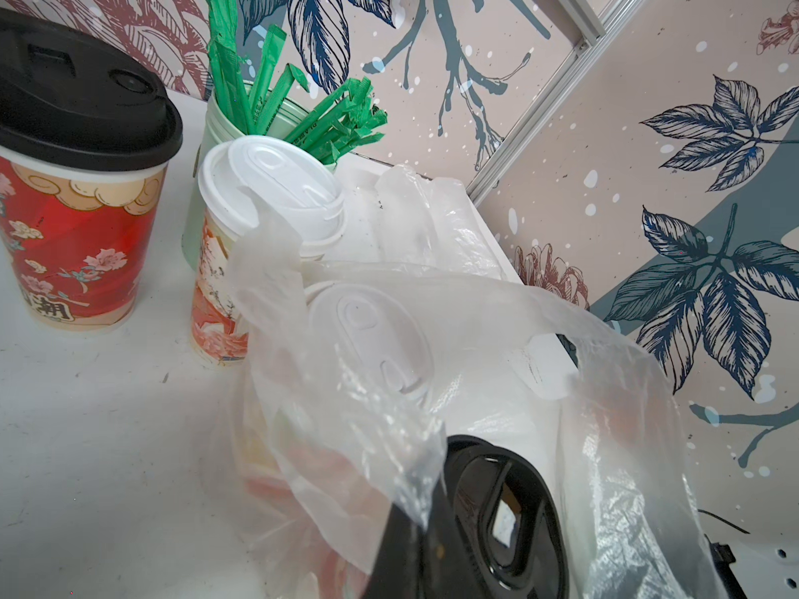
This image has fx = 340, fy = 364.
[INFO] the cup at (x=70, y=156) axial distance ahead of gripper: 98 mm
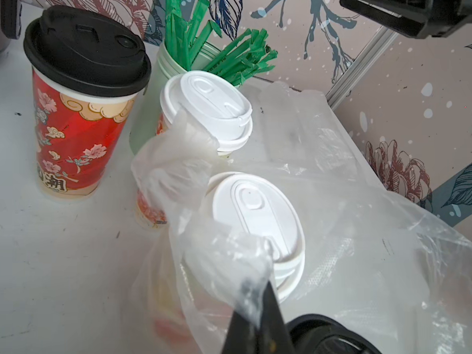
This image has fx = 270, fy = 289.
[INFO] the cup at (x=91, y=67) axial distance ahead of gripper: 131 mm
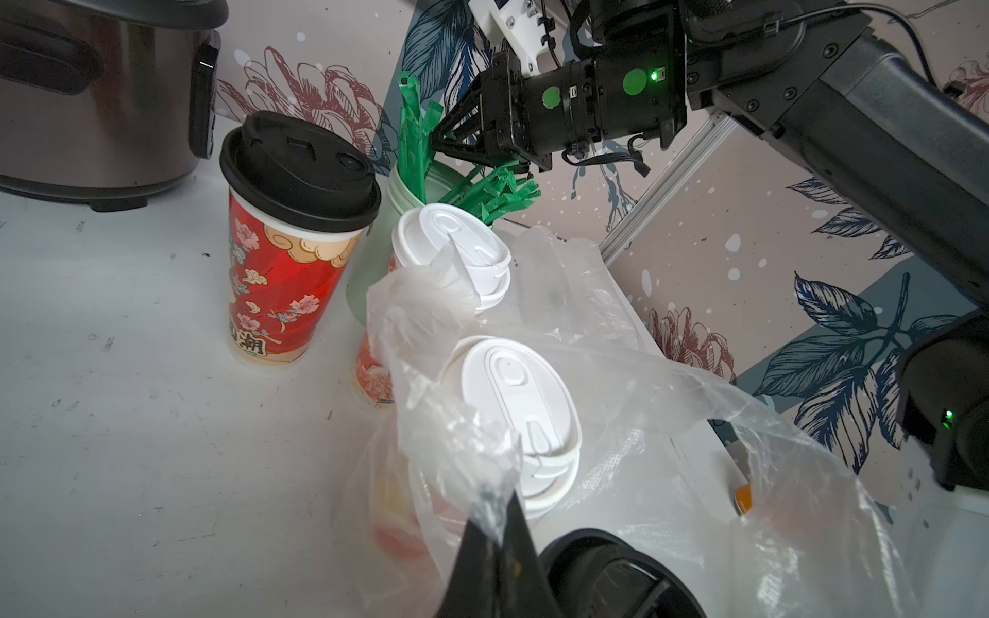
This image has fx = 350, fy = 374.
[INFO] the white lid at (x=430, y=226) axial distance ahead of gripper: 162 mm
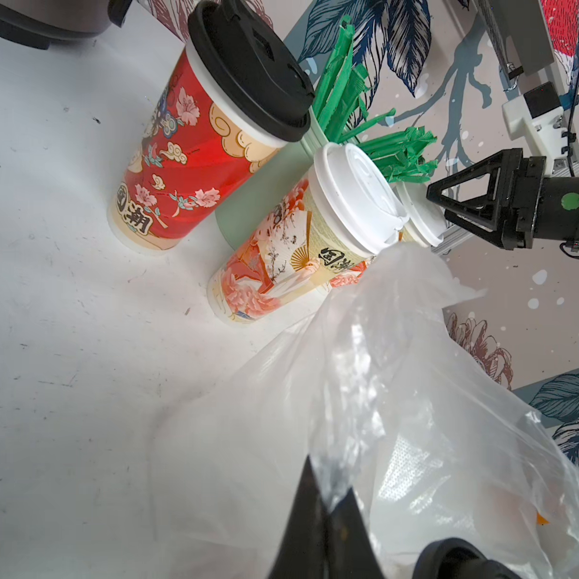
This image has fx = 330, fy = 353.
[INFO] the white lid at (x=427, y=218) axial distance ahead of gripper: 300 mm
